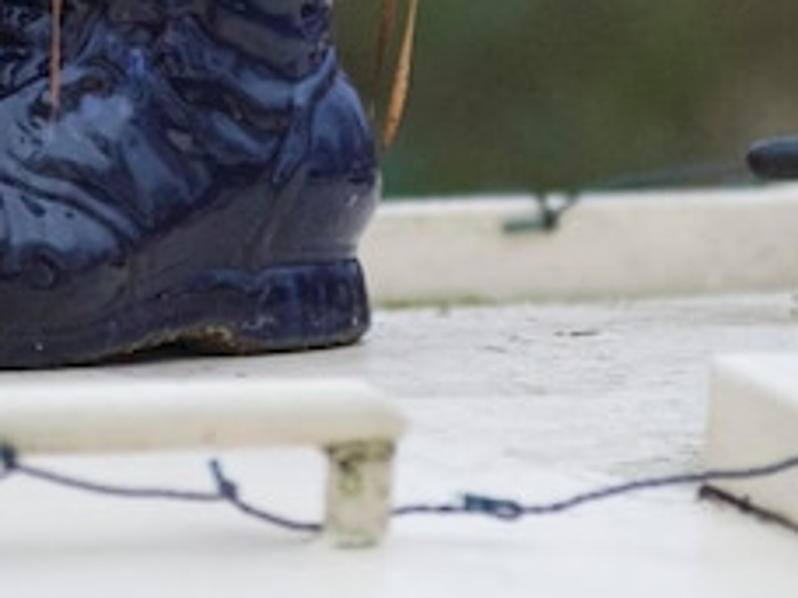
Seen from the camera, the boot heel lies at a depth of six feet.
As far as I can tell, the boot sole is six feet from the camera.
In camera coordinates, the spot at (36,295) has a depth of six feet.
The blue glazed boot sits six feet from the camera.
Seen from the camera, the spot at (61,89) lies at a depth of six feet.
For the spot at (141,96) versus the spot at (792,438), the deeper object is the spot at (141,96).
